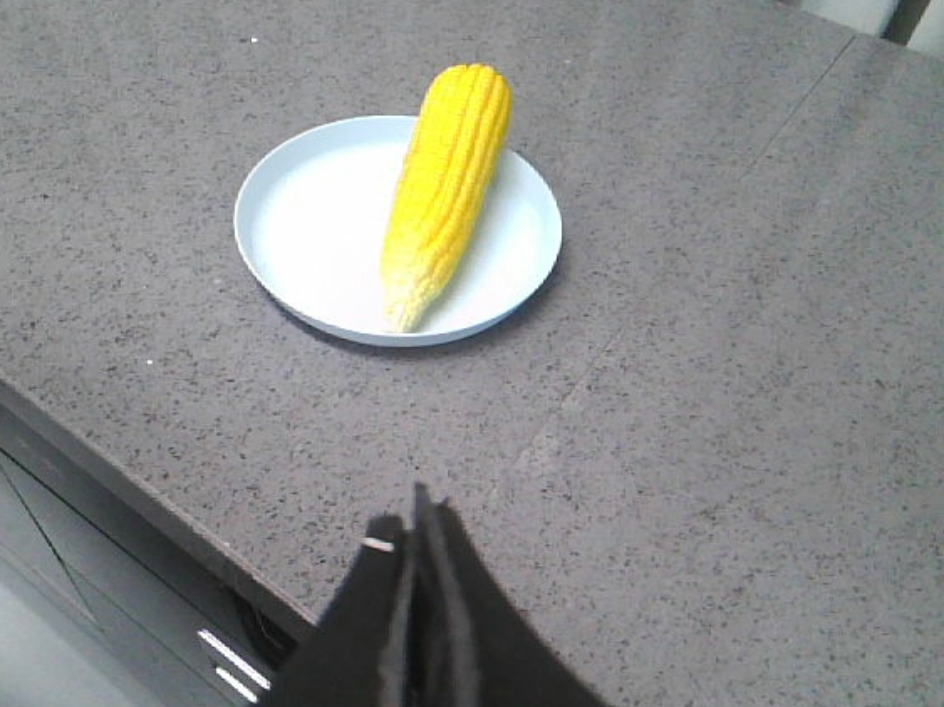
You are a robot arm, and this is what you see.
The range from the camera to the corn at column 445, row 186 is 44.2 cm.
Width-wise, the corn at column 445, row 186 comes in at 4.8 cm.
